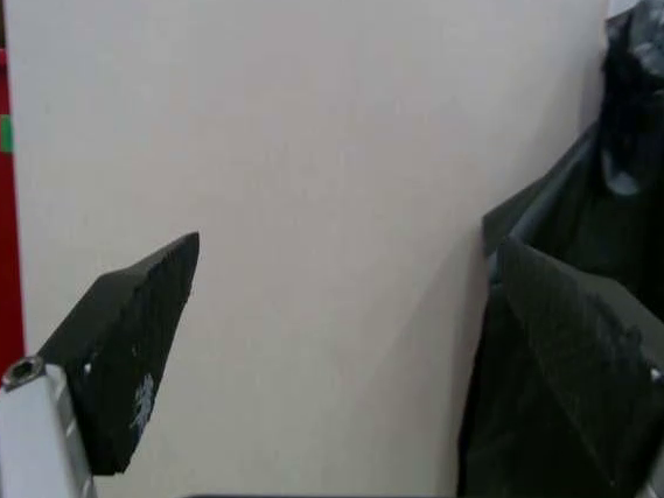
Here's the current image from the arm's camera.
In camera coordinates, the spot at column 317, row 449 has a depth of 42.0 cm.
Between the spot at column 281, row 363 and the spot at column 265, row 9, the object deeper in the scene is the spot at column 281, row 363.
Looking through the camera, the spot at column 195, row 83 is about 35.7 cm away.
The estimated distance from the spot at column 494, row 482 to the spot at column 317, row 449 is 18.0 cm.
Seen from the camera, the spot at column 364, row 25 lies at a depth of 35.7 cm.
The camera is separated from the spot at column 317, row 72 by 36.1 cm.
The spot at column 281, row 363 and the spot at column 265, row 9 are 26.5 cm apart.
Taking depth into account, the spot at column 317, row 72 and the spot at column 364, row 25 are 5.5 cm apart.
